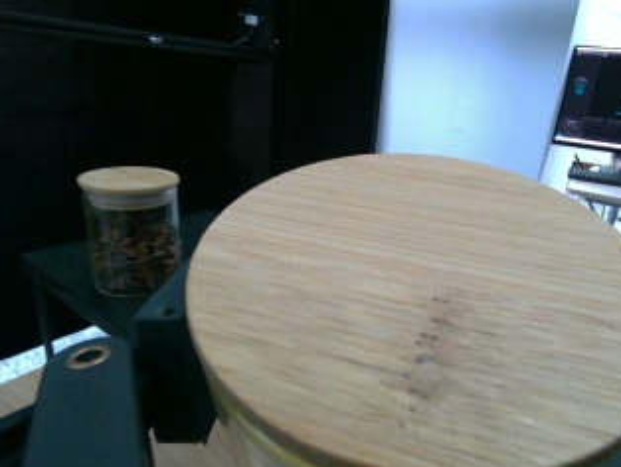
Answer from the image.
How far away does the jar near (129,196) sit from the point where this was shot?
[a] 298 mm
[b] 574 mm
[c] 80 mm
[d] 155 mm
a

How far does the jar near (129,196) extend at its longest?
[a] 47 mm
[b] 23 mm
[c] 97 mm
c

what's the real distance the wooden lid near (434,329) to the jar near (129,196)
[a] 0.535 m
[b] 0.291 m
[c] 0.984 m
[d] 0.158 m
b

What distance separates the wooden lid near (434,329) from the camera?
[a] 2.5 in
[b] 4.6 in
a

